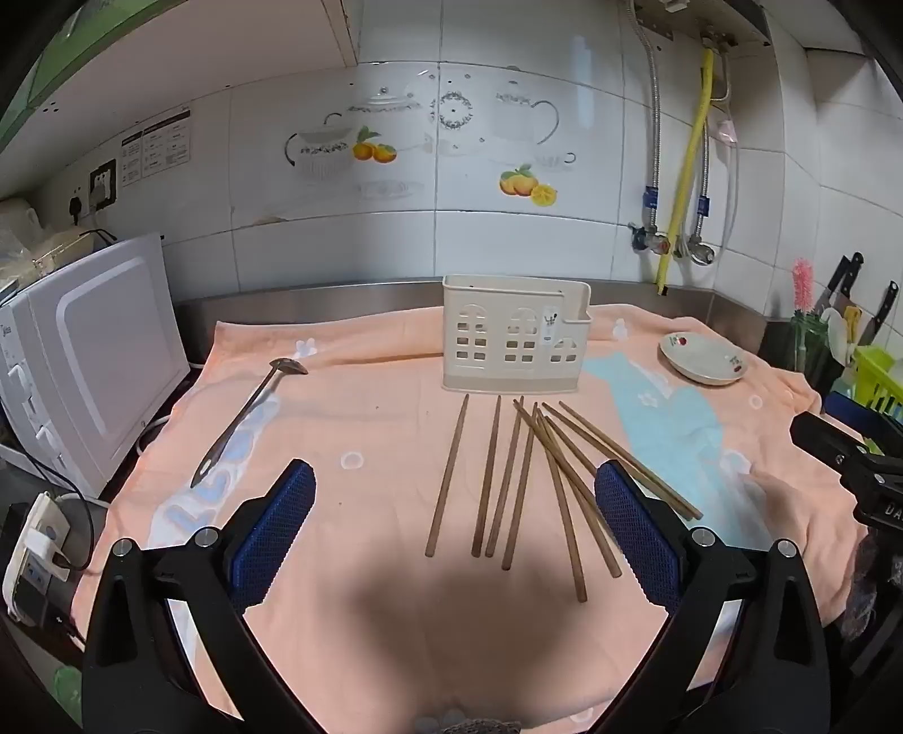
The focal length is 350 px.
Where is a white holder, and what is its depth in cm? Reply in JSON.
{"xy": [512, 335], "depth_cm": 42.3}
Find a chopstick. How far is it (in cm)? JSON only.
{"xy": [459, 429], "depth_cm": 39.3}
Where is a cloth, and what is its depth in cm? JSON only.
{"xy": [381, 636], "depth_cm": 18.2}
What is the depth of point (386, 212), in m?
0.484
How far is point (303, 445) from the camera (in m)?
0.348
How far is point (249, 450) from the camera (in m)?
0.321
